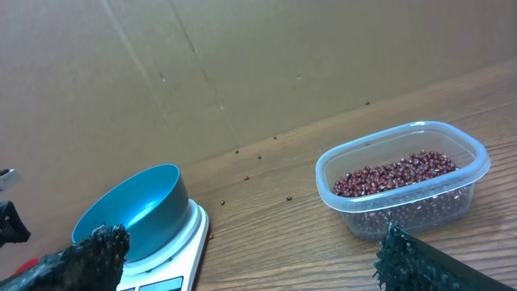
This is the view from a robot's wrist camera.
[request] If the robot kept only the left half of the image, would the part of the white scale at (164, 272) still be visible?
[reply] Yes
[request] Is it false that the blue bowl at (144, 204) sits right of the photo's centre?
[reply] Yes
